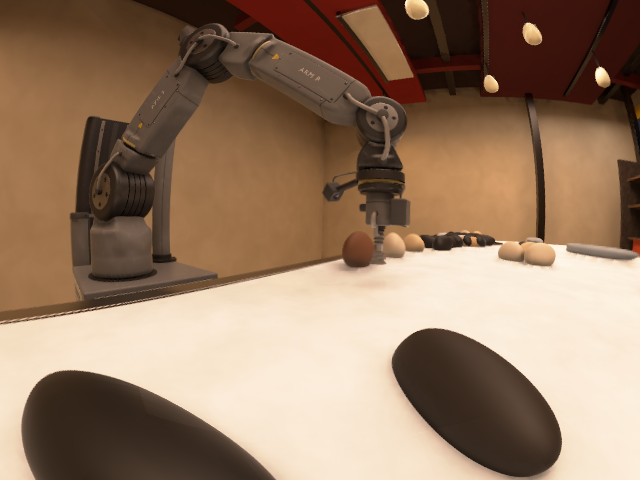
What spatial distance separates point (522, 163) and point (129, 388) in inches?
154.74

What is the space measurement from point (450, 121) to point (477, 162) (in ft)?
2.350

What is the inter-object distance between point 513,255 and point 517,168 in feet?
10.261

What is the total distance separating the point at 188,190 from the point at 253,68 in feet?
7.147

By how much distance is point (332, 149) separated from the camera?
413.3cm

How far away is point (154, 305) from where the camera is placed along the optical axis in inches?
8.53

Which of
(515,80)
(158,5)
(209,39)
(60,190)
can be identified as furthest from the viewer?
(515,80)

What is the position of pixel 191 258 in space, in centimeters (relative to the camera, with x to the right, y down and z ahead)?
(-124.4, 17.9, 226.6)

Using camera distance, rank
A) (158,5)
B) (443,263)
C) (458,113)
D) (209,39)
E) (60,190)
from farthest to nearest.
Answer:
(458,113) > (158,5) > (60,190) > (443,263) > (209,39)

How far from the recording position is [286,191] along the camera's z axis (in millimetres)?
3446

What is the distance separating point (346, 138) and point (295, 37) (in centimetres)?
219.7

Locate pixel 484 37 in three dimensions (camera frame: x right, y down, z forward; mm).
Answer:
(1509, -1857, 1477)

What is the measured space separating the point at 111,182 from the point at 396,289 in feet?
1.689

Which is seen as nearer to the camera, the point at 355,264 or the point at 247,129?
the point at 355,264

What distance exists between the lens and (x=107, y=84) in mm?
1301

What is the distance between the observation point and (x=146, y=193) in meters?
0.432

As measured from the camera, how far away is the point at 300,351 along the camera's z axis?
160 mm

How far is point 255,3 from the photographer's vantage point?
4.579ft

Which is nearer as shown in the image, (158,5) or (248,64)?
(248,64)

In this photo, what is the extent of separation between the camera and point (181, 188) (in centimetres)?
211.7

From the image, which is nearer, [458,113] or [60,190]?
[60,190]

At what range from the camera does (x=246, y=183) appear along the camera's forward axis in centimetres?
281.9

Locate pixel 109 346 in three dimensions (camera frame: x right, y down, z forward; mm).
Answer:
(-145, 73, 124)
